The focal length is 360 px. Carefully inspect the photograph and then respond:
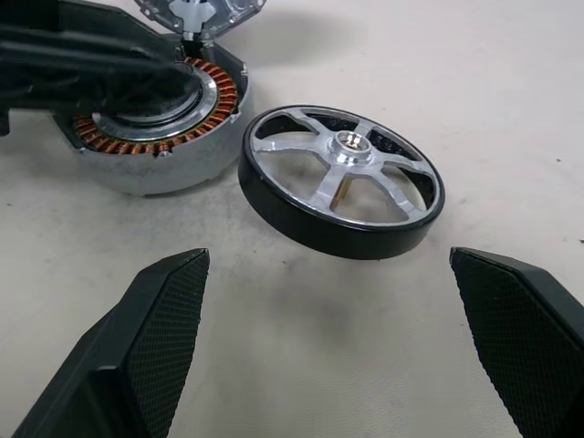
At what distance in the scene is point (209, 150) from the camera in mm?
150

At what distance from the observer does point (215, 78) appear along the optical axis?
173mm

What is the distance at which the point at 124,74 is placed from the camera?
0.140m

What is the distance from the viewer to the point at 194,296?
0.089 metres

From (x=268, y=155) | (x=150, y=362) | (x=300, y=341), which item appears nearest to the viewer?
(x=150, y=362)

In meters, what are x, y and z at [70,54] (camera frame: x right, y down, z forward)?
(-0.079, -0.060, 0.127)

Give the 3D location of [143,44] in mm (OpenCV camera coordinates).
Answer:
(-61, -74, 148)

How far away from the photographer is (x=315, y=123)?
0.500 feet

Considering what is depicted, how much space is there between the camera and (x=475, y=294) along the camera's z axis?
89 mm

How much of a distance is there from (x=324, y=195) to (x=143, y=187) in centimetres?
7.9

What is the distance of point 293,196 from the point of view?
0.117 m

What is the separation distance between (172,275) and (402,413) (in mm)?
82

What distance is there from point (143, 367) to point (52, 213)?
0.125 meters

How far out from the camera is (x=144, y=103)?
154mm

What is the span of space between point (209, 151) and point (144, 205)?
3.8 cm

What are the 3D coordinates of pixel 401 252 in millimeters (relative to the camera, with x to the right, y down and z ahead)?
(39, 11, 128)

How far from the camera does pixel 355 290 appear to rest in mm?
133

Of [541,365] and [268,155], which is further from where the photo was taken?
[268,155]

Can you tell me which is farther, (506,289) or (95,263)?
(95,263)

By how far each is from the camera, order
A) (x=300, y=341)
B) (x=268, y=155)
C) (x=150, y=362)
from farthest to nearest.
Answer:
(x=268, y=155)
(x=300, y=341)
(x=150, y=362)

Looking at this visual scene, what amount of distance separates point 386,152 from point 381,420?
0.349 feet

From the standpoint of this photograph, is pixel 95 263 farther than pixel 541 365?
Yes

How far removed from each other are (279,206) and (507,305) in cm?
6.9
